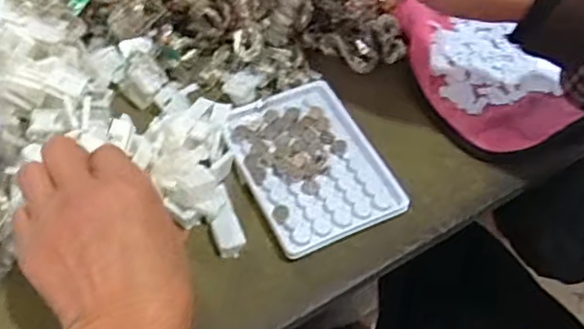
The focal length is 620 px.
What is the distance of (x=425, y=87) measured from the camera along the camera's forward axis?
0.503m

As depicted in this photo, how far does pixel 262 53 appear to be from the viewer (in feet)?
1.619

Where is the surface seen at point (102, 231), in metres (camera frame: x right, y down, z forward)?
(-0.096, 0.034, 0.314)

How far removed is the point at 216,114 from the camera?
18.32 inches

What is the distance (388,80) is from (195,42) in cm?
16.0

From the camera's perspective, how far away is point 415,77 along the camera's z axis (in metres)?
0.508

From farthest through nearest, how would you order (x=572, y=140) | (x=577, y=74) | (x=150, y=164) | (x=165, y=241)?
(x=572, y=140) > (x=150, y=164) > (x=577, y=74) > (x=165, y=241)

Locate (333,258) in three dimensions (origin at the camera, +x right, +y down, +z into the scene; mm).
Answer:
(28, 63, 421)

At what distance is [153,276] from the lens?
12.29 inches

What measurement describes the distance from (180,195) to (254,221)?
2.16 inches

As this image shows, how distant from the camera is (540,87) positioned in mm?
504

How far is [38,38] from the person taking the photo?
46.0cm

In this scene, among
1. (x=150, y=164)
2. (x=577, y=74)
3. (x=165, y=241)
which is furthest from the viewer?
(x=150, y=164)

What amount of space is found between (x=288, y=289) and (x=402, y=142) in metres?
0.148

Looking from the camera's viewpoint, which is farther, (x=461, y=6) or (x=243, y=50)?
(x=243, y=50)

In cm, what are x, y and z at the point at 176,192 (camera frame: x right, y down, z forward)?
(-7.7, 1.9, 41.4)

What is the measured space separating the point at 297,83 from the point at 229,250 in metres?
0.155

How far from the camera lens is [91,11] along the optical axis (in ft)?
1.668

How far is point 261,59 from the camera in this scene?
49.4 centimetres

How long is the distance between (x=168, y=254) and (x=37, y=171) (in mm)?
94

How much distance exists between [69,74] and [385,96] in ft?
0.797

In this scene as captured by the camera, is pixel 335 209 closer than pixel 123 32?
Yes

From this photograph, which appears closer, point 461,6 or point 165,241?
point 165,241
